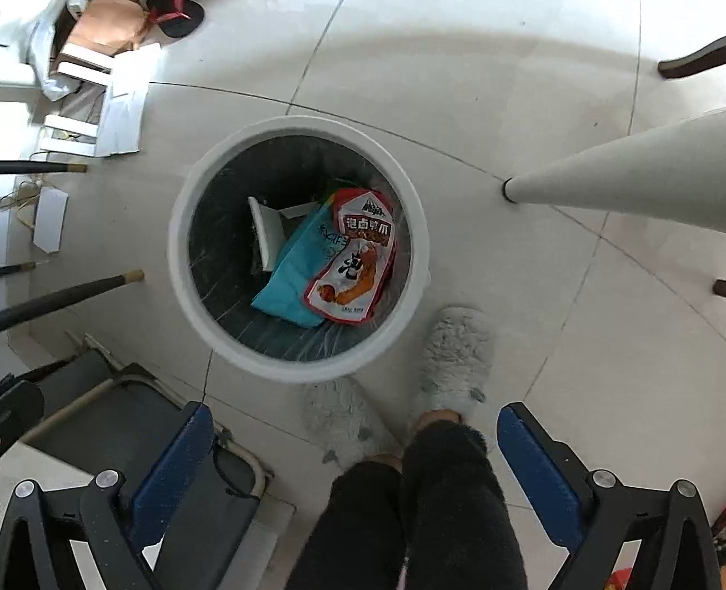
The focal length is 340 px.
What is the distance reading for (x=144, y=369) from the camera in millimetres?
635

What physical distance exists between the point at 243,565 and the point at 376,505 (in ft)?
1.059

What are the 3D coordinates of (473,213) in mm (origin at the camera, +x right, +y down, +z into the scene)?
(170, -125, 501)

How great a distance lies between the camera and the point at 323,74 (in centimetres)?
48.0

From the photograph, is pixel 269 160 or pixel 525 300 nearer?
pixel 269 160

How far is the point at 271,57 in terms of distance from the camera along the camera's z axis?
0.481 metres

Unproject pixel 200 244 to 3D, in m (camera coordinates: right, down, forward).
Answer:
(-0.166, -0.053, 0.324)

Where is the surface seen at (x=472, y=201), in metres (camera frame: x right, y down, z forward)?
(0.169, -0.143, 0.497)

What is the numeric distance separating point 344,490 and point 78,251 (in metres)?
0.774

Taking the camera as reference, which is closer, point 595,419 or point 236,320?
point 236,320

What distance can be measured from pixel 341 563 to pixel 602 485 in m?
0.379

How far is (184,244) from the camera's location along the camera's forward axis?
30.2 cm

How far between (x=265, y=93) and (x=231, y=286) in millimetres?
359

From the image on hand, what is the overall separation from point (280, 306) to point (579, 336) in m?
0.497

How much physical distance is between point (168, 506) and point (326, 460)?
1.690ft

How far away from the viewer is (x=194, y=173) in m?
0.280

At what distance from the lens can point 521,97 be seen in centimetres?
44.9

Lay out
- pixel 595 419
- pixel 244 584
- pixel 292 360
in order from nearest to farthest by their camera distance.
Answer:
pixel 292 360
pixel 244 584
pixel 595 419

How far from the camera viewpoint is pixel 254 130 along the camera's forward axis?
27.0 centimetres

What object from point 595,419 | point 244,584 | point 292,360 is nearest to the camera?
point 292,360

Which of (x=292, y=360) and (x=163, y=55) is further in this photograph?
(x=163, y=55)

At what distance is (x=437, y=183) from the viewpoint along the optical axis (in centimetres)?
49.8

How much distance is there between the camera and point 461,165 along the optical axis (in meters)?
0.488
